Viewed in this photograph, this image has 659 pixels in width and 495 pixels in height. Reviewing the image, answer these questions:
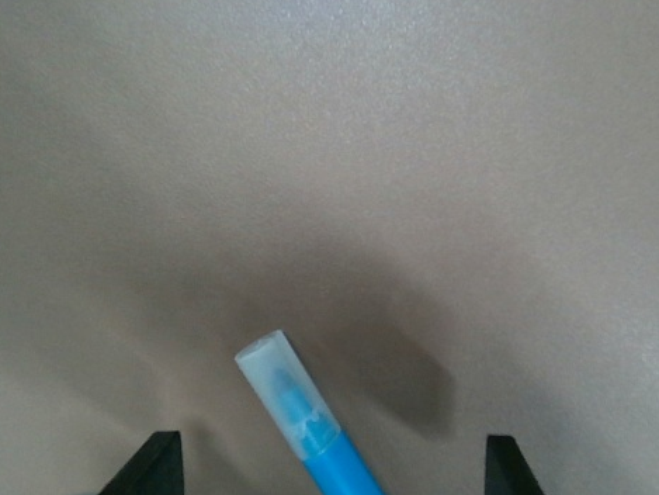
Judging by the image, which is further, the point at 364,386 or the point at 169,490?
the point at 364,386

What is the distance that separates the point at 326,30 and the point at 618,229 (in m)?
0.101

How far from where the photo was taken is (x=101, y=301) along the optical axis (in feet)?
0.549

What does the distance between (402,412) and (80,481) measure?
4.11 inches

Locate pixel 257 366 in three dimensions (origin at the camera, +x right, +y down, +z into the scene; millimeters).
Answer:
(-20, 34, 159)

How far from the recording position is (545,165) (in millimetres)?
150

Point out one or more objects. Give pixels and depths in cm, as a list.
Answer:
- blue marker (335, 473): 15.9 cm

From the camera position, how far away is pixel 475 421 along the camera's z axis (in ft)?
0.537

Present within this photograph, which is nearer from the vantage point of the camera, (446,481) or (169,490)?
(169,490)

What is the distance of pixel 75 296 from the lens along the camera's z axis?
0.168 m

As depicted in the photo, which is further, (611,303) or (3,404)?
(3,404)

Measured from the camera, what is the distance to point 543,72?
0.146 metres

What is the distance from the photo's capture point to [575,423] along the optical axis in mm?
161

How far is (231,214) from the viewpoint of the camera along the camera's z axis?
16.0 cm

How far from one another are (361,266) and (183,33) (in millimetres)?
81

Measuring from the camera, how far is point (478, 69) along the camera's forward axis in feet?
0.485

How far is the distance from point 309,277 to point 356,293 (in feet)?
0.047

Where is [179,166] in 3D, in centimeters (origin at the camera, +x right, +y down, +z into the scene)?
(-4.2, -2.3, 15.9)
